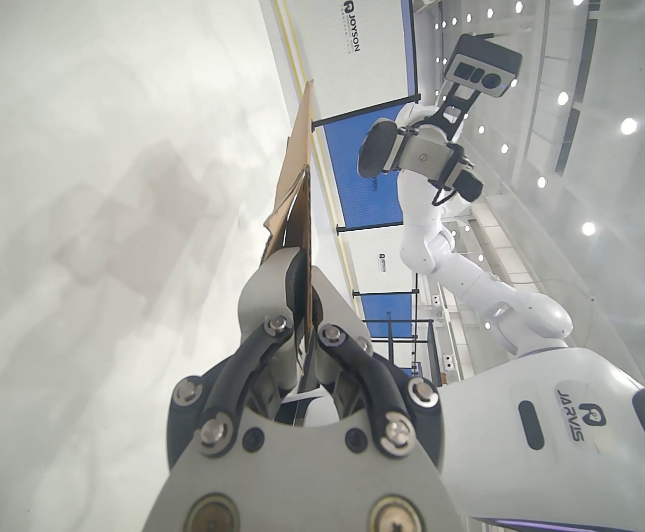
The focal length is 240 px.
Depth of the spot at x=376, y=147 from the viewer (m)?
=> ~0.275 metres.
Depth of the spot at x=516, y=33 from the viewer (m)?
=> ~3.510 metres.
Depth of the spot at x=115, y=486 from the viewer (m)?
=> ~0.160 metres.
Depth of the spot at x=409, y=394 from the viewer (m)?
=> ~0.071 metres.
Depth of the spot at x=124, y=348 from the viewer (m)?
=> ~0.182 metres.
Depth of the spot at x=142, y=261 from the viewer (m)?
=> ~0.201 metres.
